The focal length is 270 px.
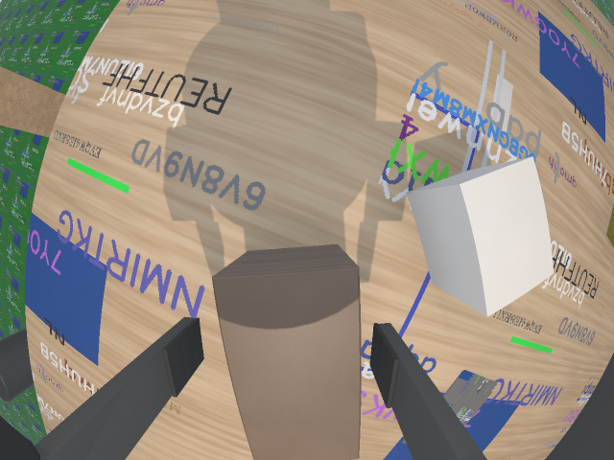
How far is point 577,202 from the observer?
0.162 meters

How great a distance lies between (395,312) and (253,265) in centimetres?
10.4

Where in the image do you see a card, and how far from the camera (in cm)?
[468,395], 17.3 cm

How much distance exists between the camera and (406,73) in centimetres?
15.5

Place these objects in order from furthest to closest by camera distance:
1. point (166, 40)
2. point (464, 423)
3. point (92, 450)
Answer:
1. point (464, 423)
2. point (166, 40)
3. point (92, 450)

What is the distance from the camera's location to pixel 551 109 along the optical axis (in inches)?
6.13

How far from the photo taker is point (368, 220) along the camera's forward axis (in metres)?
0.162

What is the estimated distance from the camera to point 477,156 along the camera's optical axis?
15.9 cm

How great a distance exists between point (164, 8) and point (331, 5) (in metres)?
0.136

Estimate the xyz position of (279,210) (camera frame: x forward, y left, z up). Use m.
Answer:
(0.161, 0.016, 0.012)

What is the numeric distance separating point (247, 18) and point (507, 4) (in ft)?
0.816

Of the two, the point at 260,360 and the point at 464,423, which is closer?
the point at 260,360

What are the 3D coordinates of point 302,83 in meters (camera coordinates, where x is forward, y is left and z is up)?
(0.155, 0.003, 0.093)

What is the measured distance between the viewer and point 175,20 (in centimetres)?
15.0

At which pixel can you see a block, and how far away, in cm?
(295, 350), 9.7 cm

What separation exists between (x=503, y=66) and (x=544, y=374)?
0.967ft

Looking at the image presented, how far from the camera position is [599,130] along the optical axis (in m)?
0.156

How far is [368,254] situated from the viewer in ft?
0.536

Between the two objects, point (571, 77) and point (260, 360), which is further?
point (571, 77)
